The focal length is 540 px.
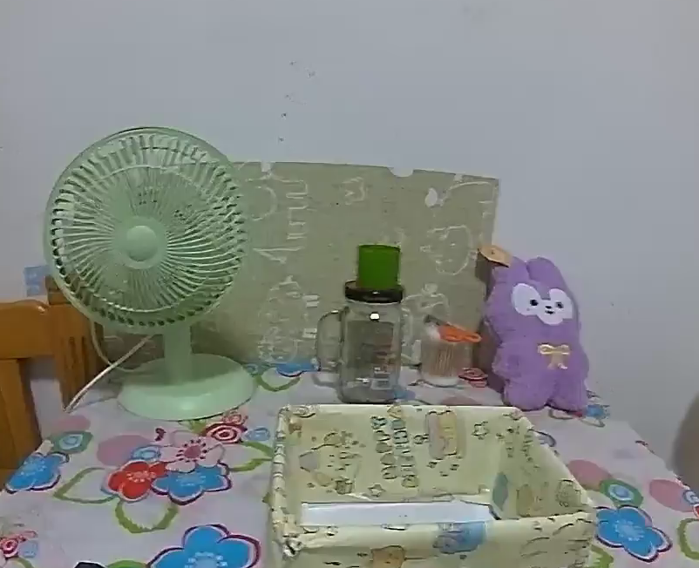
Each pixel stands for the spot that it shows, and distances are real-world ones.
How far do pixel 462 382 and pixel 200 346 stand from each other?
373mm

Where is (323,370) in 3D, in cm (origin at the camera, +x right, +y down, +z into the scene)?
(-3.5, 11.8, 72.7)

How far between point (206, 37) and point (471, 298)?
520mm

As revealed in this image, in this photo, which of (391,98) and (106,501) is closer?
(106,501)

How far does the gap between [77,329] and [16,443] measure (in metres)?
0.244

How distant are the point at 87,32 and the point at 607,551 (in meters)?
0.862

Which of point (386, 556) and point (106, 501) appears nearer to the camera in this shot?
point (386, 556)

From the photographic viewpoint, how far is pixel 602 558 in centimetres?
35.7

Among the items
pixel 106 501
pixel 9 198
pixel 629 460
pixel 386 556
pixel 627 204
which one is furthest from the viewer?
pixel 627 204

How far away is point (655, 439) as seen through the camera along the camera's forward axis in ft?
2.771

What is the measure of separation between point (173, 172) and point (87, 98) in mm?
314

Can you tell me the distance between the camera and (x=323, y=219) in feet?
2.386

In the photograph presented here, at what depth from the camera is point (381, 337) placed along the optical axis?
0.620 m

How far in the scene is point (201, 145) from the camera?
0.488 meters

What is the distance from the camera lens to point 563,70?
701 mm

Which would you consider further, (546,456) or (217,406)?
(217,406)

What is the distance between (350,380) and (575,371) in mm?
291

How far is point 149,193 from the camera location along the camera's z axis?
478 millimetres

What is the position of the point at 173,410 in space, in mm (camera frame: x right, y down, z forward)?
(-201, 138, 573)

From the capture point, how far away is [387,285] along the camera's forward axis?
24.25 inches

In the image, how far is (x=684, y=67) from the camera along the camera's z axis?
2.314 ft

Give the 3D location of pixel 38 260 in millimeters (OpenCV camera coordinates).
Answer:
(-448, -57, 693)

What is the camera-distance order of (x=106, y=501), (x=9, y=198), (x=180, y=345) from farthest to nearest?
(x=9, y=198), (x=180, y=345), (x=106, y=501)
